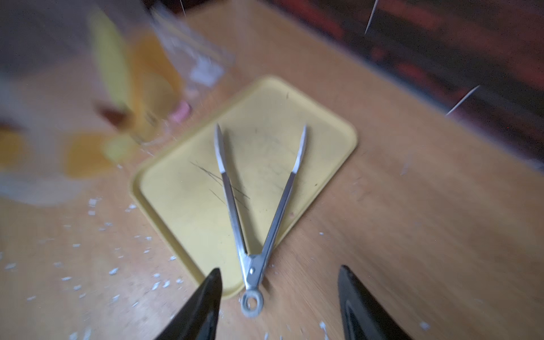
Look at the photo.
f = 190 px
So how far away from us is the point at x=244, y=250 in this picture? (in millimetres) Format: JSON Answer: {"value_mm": 218}
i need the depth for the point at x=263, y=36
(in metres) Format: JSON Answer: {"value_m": 0.467}
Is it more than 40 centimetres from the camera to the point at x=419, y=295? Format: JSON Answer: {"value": false}
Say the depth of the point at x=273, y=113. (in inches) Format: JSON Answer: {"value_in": 13.6}
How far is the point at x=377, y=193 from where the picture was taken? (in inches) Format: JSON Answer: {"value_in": 10.9}
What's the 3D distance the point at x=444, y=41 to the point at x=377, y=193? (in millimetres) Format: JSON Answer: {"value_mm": 280}
